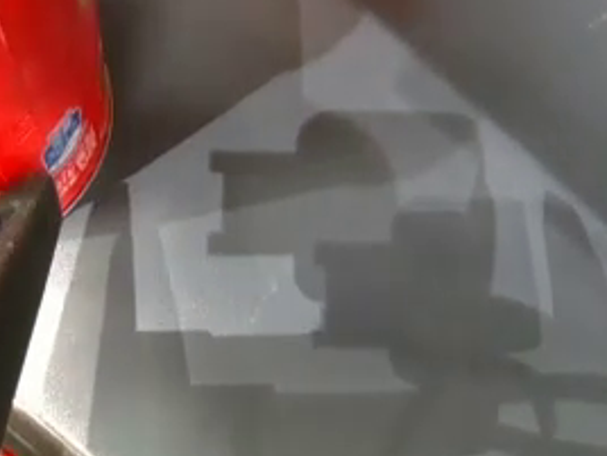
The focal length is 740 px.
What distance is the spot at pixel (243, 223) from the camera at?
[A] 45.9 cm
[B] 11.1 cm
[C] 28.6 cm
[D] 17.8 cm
D

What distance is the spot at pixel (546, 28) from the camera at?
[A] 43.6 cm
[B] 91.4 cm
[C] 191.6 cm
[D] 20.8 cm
D

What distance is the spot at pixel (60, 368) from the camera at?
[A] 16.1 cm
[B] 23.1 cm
A

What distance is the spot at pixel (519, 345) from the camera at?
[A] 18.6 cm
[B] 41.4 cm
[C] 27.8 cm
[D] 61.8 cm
A

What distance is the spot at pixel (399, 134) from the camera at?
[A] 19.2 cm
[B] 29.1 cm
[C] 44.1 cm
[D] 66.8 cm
A

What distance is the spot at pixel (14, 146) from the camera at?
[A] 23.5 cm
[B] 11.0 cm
B

